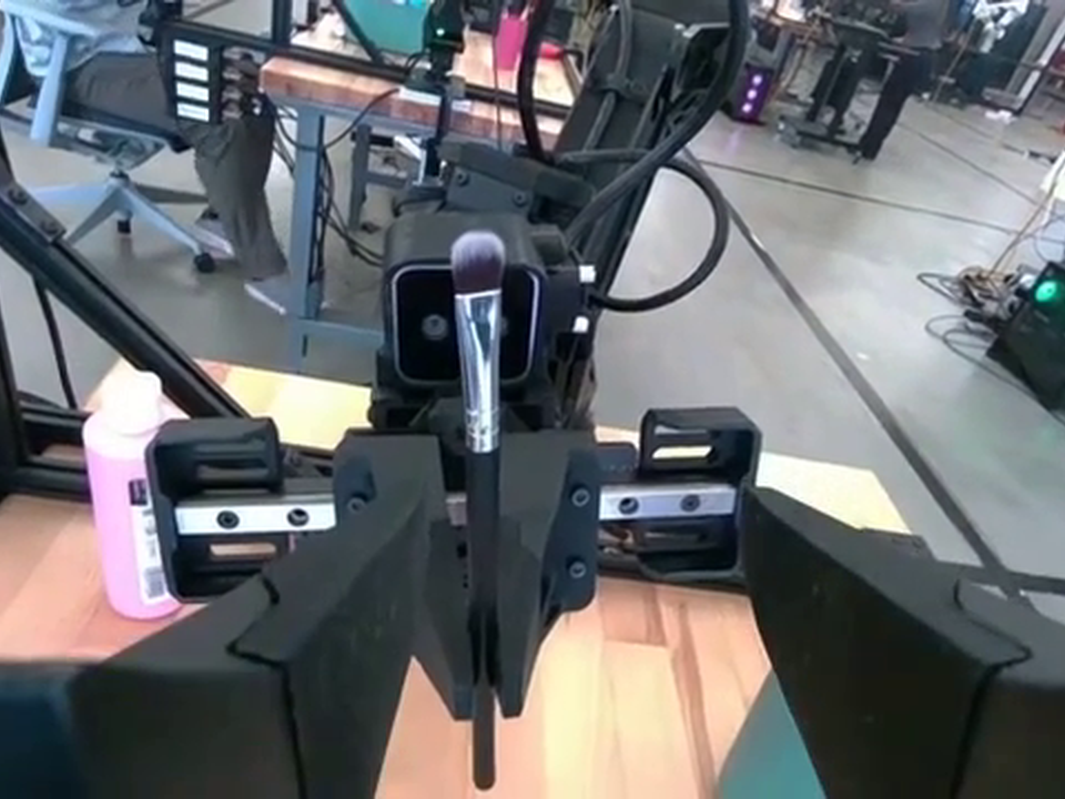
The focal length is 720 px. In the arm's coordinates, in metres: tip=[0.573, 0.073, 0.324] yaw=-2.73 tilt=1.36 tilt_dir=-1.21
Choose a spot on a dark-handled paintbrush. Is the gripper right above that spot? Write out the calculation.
Dark-handled paintbrush: at (480, 422)
Spot straight below the gripper: below the picture
Error right in the picture: about -0.018 m
Error up in the picture: about 0.026 m
Picture right, in the arm's axes = (cos(yaw), sin(yaw)) = (cos(-2.73), sin(-2.73)) = (-0.916, -0.400)
Picture up, in the arm's axes = (-sin(yaw), cos(yaw)) = (0.400, -0.916)
Move = error right * picture right + error up * picture up = -0.018 * (-0.916, -0.400) + 0.026 * (0.400, -0.916) = (0.027, -0.017) m
Goal = tip + move = (0.573, 0.073) + (0.027, -0.017) = (0.600, 0.056) m
Distance to move = sqrt(0.027^2 + (-0.017)^2) = 0.032 m
Lined up (within 0.02 m)? 0.032 >= 0.02, so no
